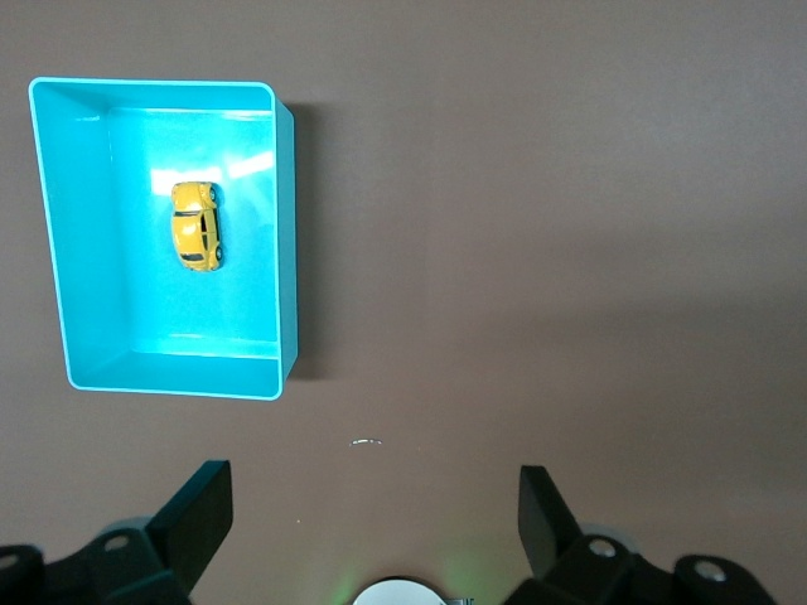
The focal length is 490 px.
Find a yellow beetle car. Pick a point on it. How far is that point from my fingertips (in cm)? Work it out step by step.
Where the fingertips would meet: at (376, 492), depth: about 16.4 cm
Yellow beetle car: at (194, 221), depth: about 55.6 cm
Ahead = object depth - fingertip depth = 55.6 - 16.4 = 39.2 cm
Right of the fingertips: about -23.3 cm
Down from the fingertips: about -16.1 cm
Distance = sqrt(ahead^2 + right^2 + down^2) = sqrt(39.2^2 + (-23.3)^2 + (-16.1)^2) = 48.4 cm
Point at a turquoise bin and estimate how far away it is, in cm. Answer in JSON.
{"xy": [153, 324], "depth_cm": 62.6}
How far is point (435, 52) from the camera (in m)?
0.53
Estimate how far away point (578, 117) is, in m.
0.54
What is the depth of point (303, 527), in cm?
68.6
